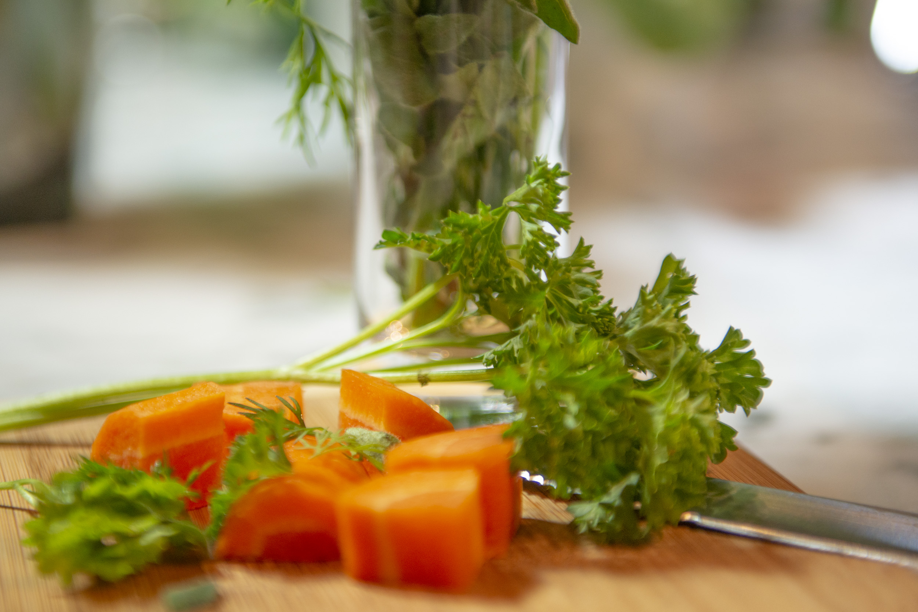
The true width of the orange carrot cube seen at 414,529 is 0.020 metres.
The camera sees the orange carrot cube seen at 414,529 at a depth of 0.180 metres.
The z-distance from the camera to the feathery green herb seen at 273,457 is 0.192 metres.
